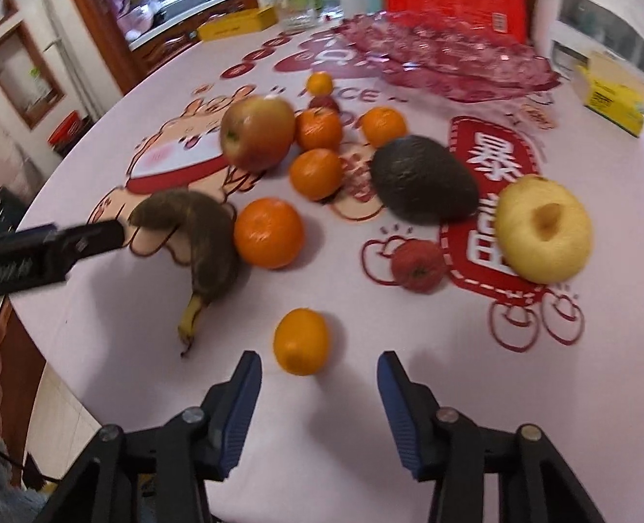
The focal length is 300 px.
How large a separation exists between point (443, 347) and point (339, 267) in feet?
0.272

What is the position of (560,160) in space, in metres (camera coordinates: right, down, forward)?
(0.249, -0.111, 0.224)

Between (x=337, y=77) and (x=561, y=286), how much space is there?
33.9cm

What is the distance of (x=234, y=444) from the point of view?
7.3 centimetres

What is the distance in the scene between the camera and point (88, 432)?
0.485 feet

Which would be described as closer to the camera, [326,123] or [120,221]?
[120,221]

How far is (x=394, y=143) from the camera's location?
17.6 cm

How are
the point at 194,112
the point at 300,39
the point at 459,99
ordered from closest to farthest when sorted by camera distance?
the point at 459,99 → the point at 194,112 → the point at 300,39

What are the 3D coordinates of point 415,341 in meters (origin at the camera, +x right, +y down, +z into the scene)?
(0.055, 0.046, 0.162)

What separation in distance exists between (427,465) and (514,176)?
24.9 cm

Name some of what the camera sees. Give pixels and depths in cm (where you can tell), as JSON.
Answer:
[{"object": "dark avocado", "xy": [423, 178], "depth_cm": 16.9}, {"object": "yellow apple", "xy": [544, 228], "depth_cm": 13.9}, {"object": "little red fruit", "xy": [416, 265], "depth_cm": 15.7}, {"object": "small orange", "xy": [302, 341], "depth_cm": 14.7}, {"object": "pink glass tray", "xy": [443, 56]}]

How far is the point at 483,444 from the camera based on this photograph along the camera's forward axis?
0.192 ft

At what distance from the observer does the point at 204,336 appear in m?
0.180

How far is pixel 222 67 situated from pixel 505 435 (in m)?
0.572

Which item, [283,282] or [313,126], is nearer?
[283,282]

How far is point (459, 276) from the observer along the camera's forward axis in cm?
17.9

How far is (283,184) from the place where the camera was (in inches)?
9.31

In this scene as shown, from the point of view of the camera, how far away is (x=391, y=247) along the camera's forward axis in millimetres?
195
